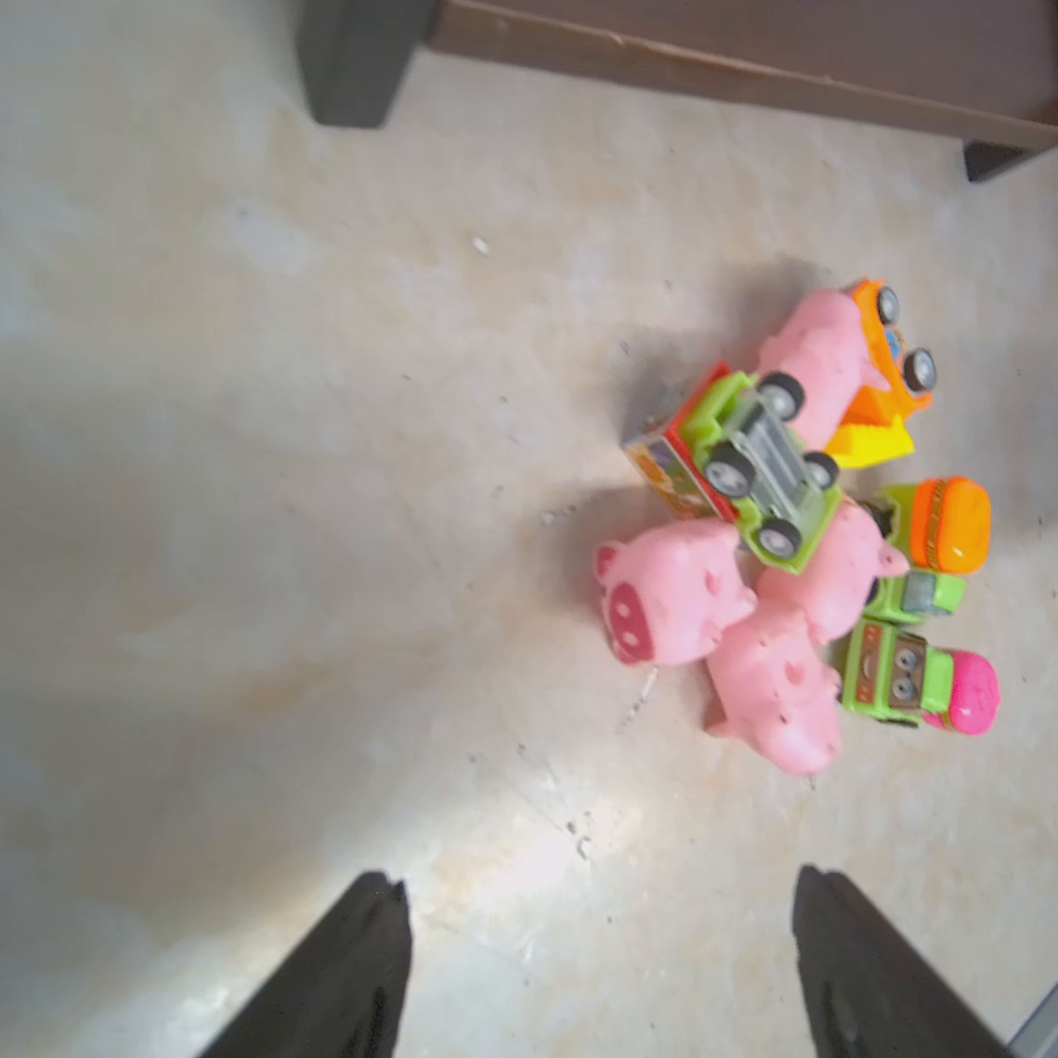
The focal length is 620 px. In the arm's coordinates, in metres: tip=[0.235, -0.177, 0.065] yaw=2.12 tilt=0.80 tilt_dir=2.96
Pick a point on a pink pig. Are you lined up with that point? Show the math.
Pink pig: at (676, 594)
Spot straight below the gripper: (444, 788)
Offset right in the image: about 0.043 m
Offset up in the image: about 0.039 m
Image right, in the arm's axes = (cos(yaw), sin(yaw)) = (cos(2.12), sin(2.12)) = (-0.522, 0.853)
Image up, in the arm's axes = (-sin(yaw), cos(yaw)) = (-0.853, -0.522)
Move = offset right * image right + offset up * image up = 0.043 * (-0.522, 0.853) + 0.039 * (-0.853, -0.522) = (-0.056, 0.016) m
New position = tip + move = (0.235, -0.177) + (-0.056, 0.016) = (0.179, -0.161) m
Distance to move = sqrt((-0.056)^2 + 0.016^2) = 0.058 m
Lined up (within 0.02 m)? 0.058 >= 0.02, so no
